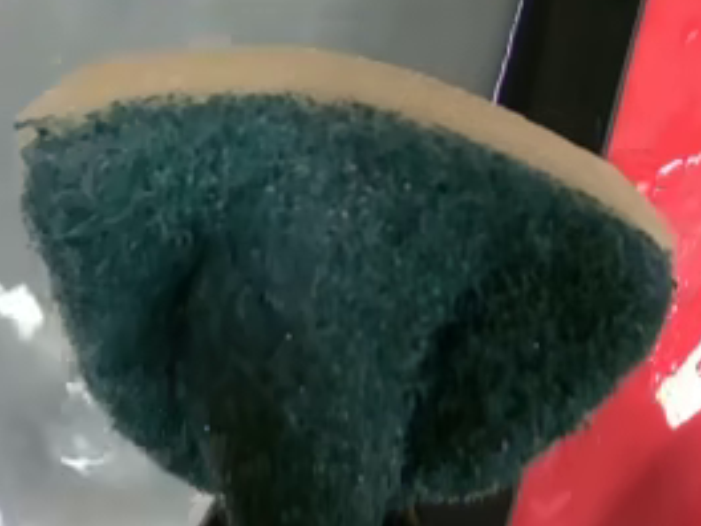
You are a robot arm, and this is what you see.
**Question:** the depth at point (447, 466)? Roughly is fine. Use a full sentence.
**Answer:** Point (447, 466) is at a depth of 8 cm.

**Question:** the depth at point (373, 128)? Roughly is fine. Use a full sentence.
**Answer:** Point (373, 128) is at a depth of 7 cm.

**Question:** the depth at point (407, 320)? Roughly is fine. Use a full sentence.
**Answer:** Point (407, 320) is at a depth of 7 cm.

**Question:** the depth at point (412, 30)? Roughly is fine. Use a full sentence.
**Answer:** Point (412, 30) is at a depth of 19 cm.

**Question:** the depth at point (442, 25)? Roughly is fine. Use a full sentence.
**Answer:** Point (442, 25) is at a depth of 20 cm.

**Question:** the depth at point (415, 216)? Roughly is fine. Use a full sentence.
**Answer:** Point (415, 216) is at a depth of 7 cm.

